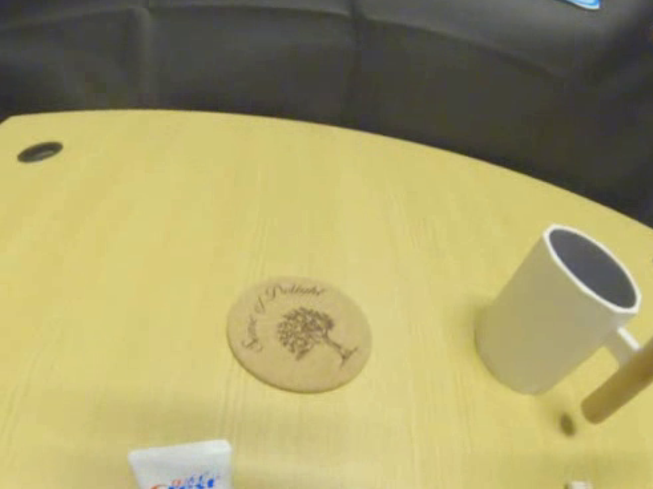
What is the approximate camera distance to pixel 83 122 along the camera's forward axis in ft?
1.83

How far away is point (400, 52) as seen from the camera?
2.140ft

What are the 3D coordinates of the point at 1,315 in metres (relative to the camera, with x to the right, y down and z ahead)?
(-0.227, 0.044, 0.234)

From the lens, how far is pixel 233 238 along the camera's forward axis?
1.173 feet

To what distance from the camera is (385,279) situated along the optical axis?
0.35m

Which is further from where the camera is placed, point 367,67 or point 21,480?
point 367,67

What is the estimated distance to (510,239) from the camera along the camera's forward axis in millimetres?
468

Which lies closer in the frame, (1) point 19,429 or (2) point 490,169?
(1) point 19,429

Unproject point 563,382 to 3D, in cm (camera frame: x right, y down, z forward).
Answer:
(20.0, 10.8, 29.5)

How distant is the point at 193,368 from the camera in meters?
0.23

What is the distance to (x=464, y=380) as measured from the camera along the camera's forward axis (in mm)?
274

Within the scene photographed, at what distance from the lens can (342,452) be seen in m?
0.21

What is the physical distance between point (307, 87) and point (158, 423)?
66.0 cm

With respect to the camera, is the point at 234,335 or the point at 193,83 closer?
the point at 234,335

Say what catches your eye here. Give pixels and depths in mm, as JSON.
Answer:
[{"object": "cup", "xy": [553, 312], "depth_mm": 244}, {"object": "coaster", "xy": [297, 334], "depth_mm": 269}]

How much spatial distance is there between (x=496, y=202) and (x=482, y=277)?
0.21 meters

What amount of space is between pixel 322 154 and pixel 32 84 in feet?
1.98

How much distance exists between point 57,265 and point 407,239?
12.31 inches
